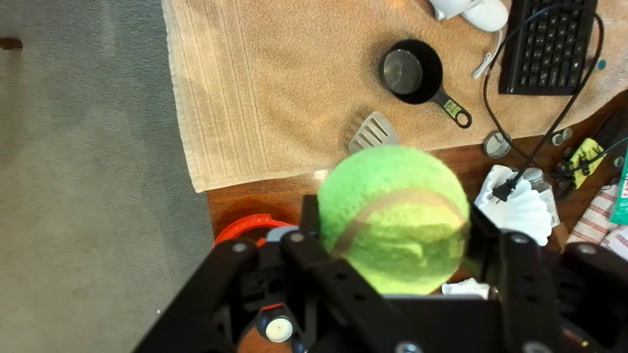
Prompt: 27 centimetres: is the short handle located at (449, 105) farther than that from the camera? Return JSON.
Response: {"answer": true}

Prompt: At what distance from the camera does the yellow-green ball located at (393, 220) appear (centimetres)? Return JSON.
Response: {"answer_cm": 13}

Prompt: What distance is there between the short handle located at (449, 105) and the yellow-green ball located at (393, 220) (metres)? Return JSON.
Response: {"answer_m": 0.43}

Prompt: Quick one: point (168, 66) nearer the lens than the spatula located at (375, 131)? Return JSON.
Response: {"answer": false}

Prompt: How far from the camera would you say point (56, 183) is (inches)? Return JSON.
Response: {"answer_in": 49}

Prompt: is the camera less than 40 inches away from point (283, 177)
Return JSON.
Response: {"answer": true}

